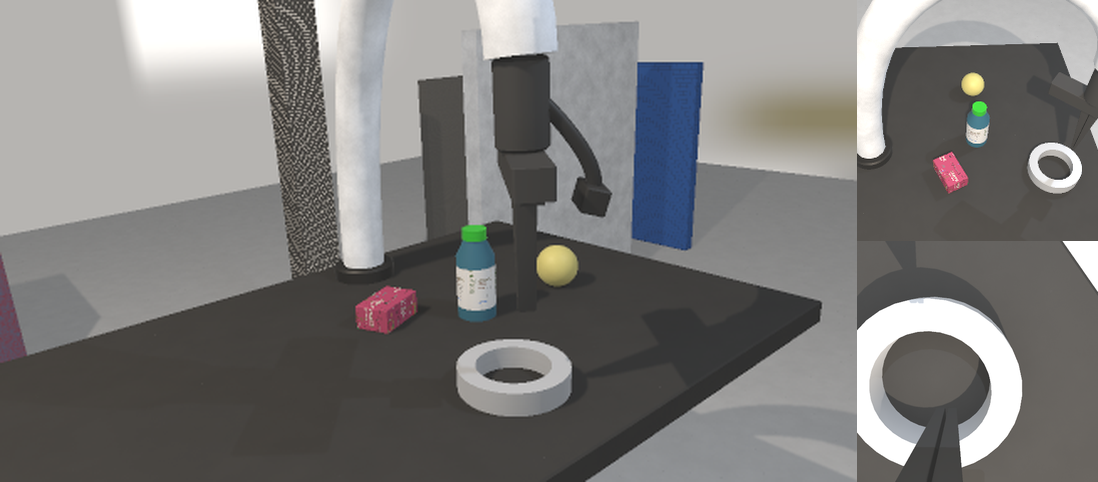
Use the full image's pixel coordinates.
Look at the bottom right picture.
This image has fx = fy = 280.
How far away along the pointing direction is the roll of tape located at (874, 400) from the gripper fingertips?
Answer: 0.070 m or so.
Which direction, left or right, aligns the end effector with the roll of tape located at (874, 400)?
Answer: The roll of tape located at (874, 400)? left.
